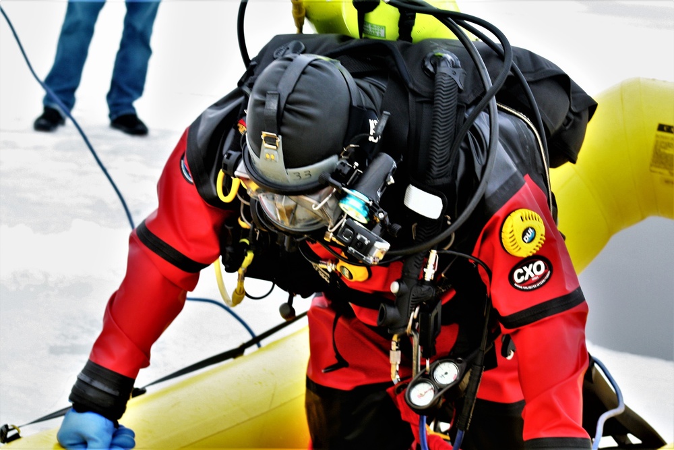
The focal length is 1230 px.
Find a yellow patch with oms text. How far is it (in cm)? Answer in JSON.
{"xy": [523, 233], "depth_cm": 201.9}
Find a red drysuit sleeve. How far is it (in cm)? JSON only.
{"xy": [536, 324], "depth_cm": 205.0}
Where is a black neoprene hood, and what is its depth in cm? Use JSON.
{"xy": [302, 110], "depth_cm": 189.9}
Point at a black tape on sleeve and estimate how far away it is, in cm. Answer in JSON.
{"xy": [168, 251], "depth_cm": 232.2}
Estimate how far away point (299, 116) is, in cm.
190.2
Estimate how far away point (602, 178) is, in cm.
261.6
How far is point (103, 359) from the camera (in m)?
2.348
